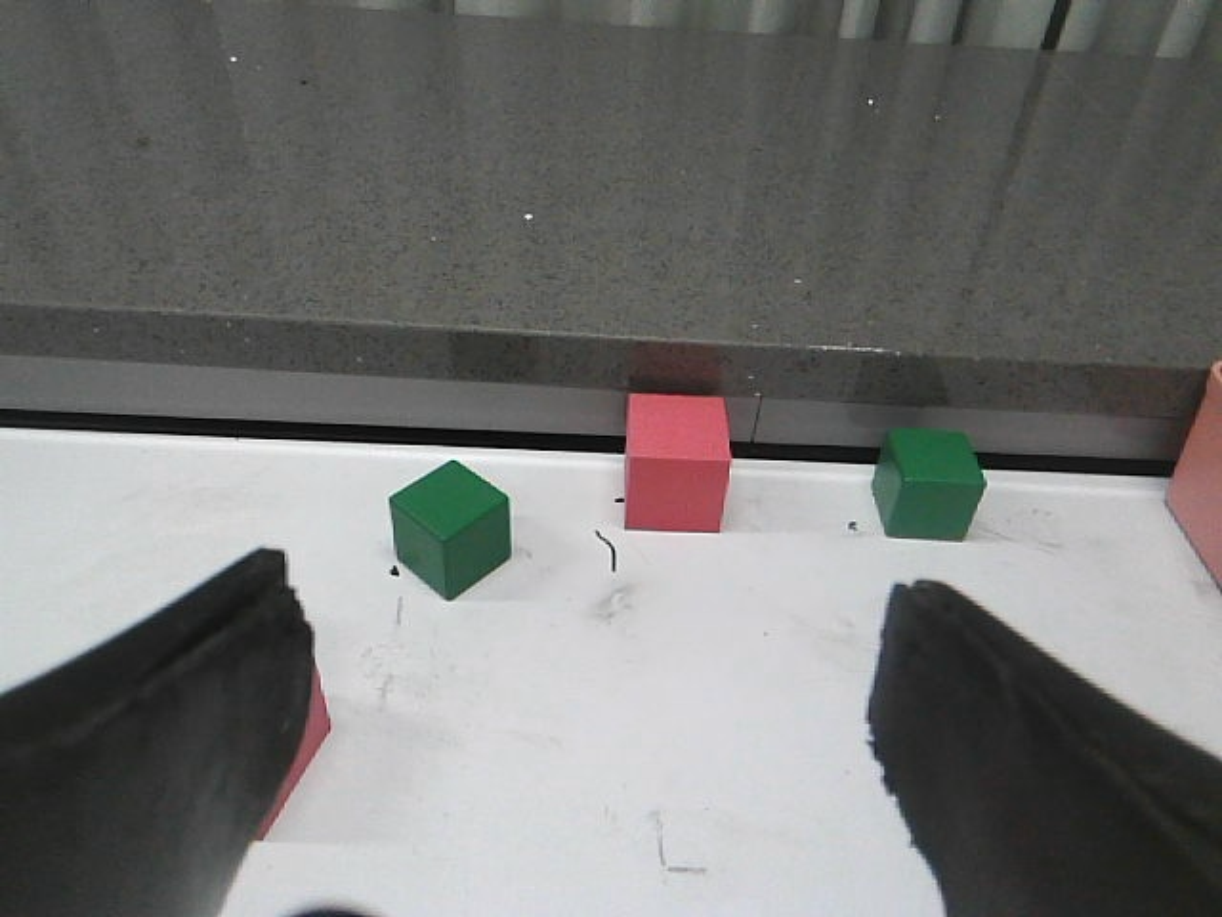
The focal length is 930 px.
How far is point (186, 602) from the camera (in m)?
0.090
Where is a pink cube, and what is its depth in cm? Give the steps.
Location: (676, 469)
Opposite edges: (675, 530), (680, 397)
Apparent size = sqrt((680 - 675)**2 + (530 - 397)**2) = 133 px
Actual size ~ 8.2 cm
Distance from the camera = focal length * actual size / apparent size = 930 * 8.2 / 133 = 57.3 cm
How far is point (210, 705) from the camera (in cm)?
8.7
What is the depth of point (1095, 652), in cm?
51.6
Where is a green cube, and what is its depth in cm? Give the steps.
Location: (447, 516)
Opposite edges: (403, 561), (499, 491)
Apparent size = sqrt((499 - 403)**2 + (561 - 491)**2) = 119 px
Actual size ~ 6.9 cm
Distance from the camera = focal length * actual size / apparent size = 930 * 6.9 / 119 = 53.9 cm
